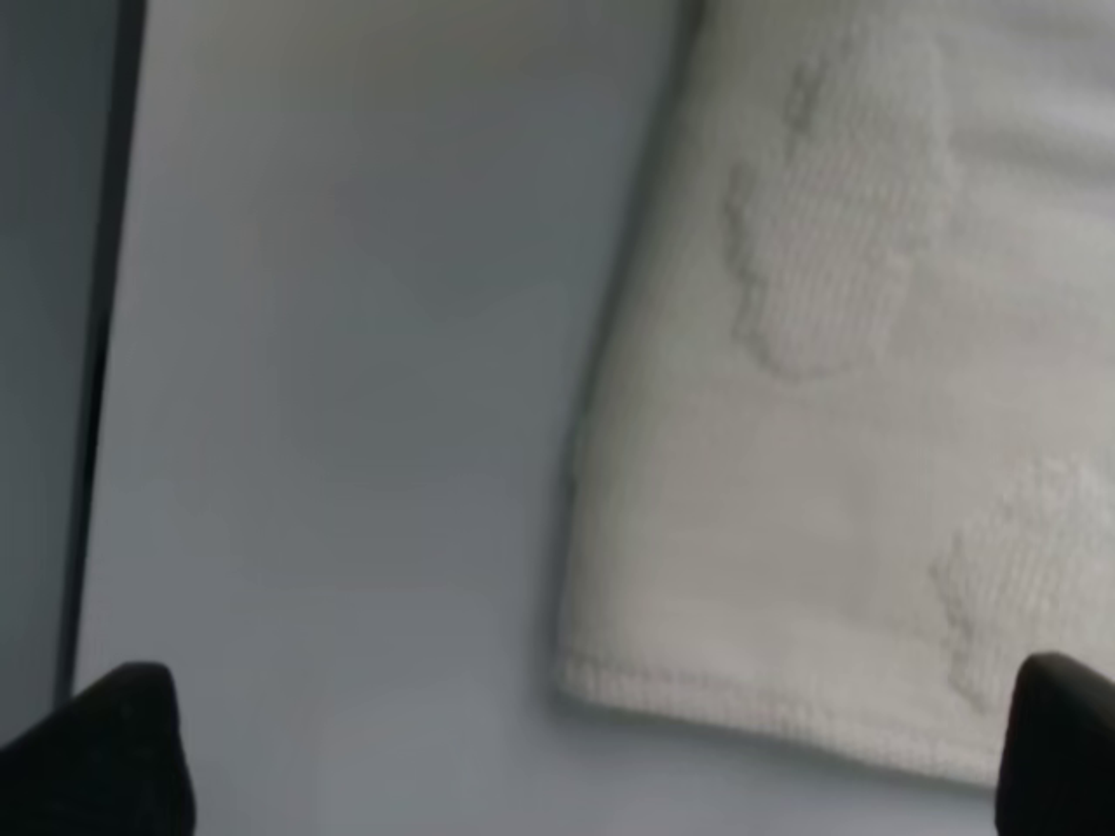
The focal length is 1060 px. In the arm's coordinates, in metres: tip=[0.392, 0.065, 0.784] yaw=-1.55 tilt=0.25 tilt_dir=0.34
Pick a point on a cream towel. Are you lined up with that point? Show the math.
Cream towel: pixel (845, 471)
Where the gripper would land: (590, 571)
Error right in the image ~ 0.039 m
Error up in the image ~ 0.015 m
Image right, in the arm's axes = (cos(yaw), sin(yaw)) = (cos(-1.55), sin(-1.55)) = (0.021, -1.000)
Image up, in the arm's axes = (-sin(yaw), cos(yaw)) = (1.000, 0.021)
Move = error right * image right + error up * image up = 0.039 * (0.021, -1.000) + 0.015 * (1.000, 0.021) = (0.016, -0.039) m
Target = tip + move = (0.392, 0.065) + (0.016, -0.039) = (0.408, 0.026) m
Length of the move = sqrt(0.016**2 + (-0.039)**2) = 0.042 m
Lined up (within 0.02 m)? 0.042 >= 0.02, so no
